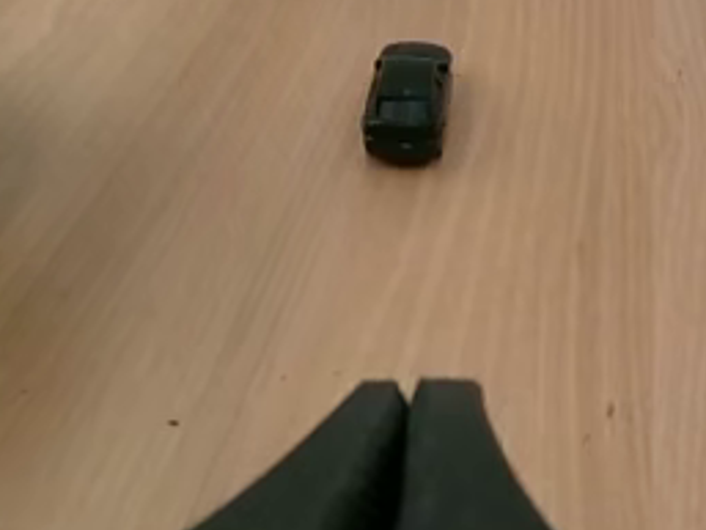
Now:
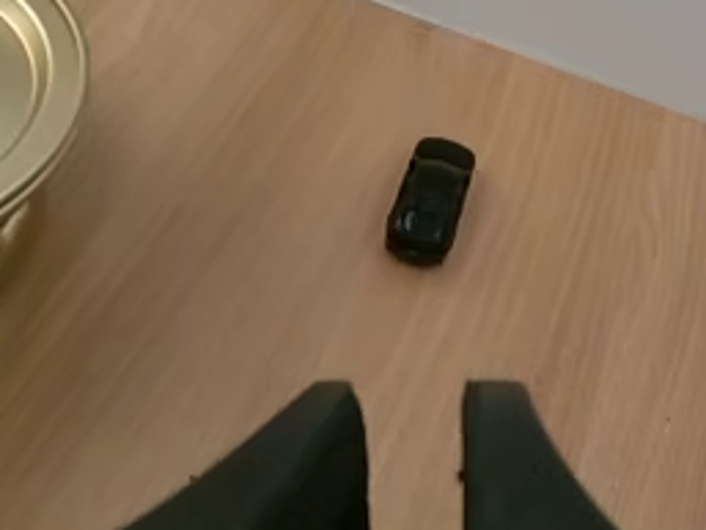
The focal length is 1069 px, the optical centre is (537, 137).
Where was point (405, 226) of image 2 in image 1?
[384, 118]
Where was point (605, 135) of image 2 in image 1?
[593, 20]
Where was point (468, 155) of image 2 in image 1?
[443, 52]
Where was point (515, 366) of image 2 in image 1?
[549, 239]
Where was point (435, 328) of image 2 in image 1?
[444, 221]
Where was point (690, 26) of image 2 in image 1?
out of view
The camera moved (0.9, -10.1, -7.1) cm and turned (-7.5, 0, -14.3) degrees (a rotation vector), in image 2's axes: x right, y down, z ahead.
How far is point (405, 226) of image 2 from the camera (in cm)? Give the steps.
Match in image 1: (384, 118)
Lens distortion: small
Without the rotation = (384, 118) rotated by (7.5, 0, 14.3) degrees = (409, -60)
Parallax in y = -60 - 226 = -286 px
Pixels from centre = -60 - 137 = -197 px
Depth = (focal length * move down - pixels from centre * move ahead) / parallax = (1069 * (-10.1) - (-197) * (-7.1)) / (-286) = (-10796.9 - 1398.7) / (-286) = -12195.6 / (-286) = 42.6 cm
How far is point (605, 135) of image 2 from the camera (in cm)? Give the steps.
Match in image 1: (593, 20)
Lens distortion: small
Without the rotation = (593, 20) rotated by (7.5, 0, 14.3) degrees = (640, -105)
Parallax in y = -105 - 135 = -240 px
Pixels from centre = -105 - 137 = -242 px
Depth = (focal length * move down - pixels from centre * move ahead) / parallax = (1069 * (-10.1) - (-242) * (-7.1)) / (-240) = (-10796.9 - 1718.2) / (-240) = -12515.1 / (-240) = 52.1 cm
